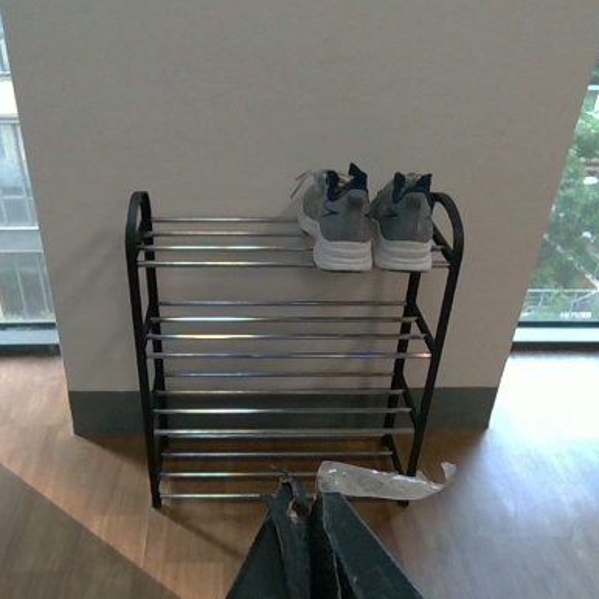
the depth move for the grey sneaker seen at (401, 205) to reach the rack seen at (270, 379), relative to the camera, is farther
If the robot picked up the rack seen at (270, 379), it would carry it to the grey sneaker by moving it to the right in the frame.
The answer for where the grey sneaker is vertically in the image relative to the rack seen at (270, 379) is up.
